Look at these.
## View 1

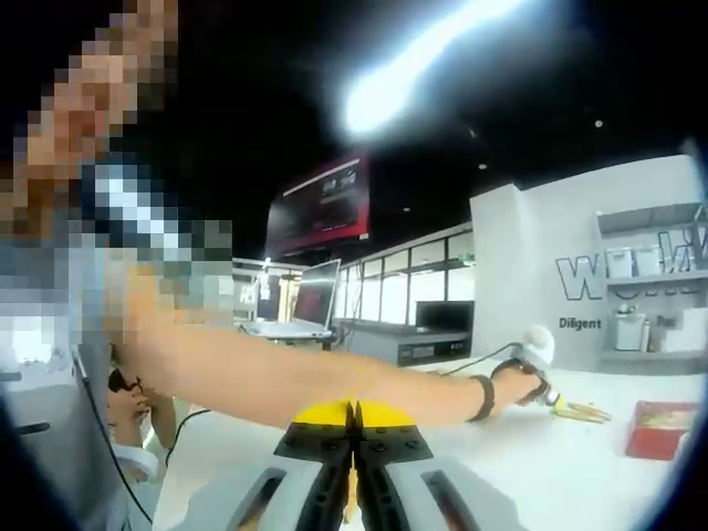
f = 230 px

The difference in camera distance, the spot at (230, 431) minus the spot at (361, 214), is -43 cm.
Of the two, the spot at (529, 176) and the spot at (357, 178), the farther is the spot at (529, 176).
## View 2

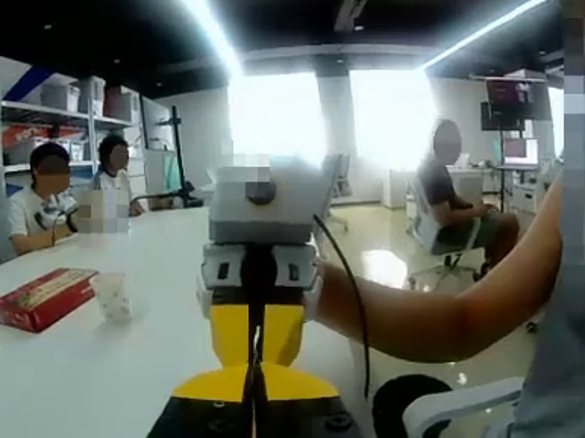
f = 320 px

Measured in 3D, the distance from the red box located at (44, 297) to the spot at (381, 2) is 409 cm.
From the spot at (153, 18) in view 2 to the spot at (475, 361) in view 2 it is 425 cm.
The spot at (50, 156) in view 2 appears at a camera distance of 119 cm.
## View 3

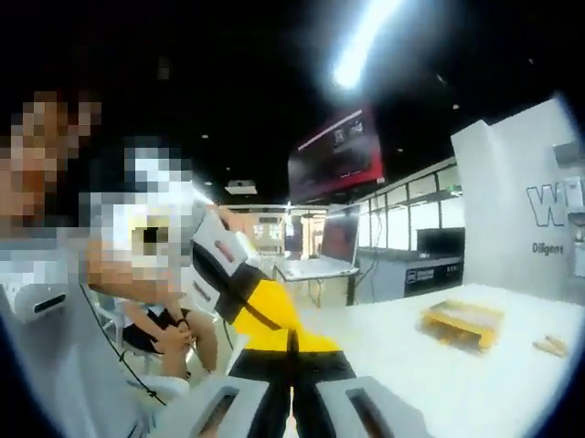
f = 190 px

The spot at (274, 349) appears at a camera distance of 9 cm.
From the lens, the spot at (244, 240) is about 17 cm away.
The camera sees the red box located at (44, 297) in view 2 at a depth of 48 cm.
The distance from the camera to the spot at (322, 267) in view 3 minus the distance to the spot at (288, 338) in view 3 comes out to 67 cm.
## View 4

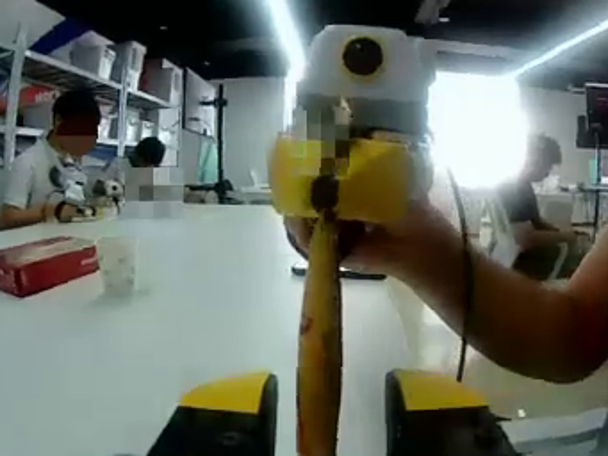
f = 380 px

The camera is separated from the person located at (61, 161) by 138 cm.
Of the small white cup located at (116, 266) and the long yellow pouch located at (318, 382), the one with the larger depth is the small white cup.
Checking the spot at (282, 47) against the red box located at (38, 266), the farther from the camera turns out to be the spot at (282, 47).
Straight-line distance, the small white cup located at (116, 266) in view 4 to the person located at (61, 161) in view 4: 123 cm.
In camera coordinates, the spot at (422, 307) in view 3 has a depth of 55 cm.
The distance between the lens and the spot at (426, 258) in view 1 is 437 cm.
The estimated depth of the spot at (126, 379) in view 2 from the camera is 34 cm.
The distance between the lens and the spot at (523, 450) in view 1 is 21 cm.
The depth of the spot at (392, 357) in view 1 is 229 cm.
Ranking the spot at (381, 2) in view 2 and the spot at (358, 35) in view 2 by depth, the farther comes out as the spot at (358, 35) in view 2.
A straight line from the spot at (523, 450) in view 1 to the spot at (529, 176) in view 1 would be 312 cm long.
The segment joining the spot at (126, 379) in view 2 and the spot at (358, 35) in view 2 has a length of 493 cm.
